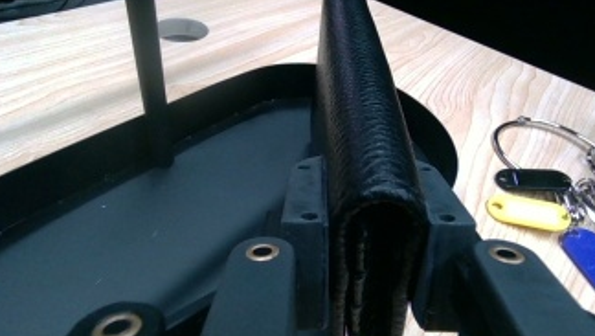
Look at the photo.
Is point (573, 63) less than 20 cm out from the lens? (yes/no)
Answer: No
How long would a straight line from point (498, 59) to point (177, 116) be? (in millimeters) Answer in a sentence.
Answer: The actual distance between point (498, 59) and point (177, 116) is close to 349 mm.
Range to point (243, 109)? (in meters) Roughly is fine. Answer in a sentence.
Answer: The depth of point (243, 109) is 0.28 m.
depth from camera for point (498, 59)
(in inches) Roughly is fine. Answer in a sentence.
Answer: The depth of point (498, 59) is 16 in.
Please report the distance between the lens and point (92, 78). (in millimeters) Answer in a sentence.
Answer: In this image, the depth of point (92, 78) is roughly 301 mm.
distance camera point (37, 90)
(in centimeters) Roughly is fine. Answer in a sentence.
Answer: The camera sees point (37, 90) at a depth of 28 cm.
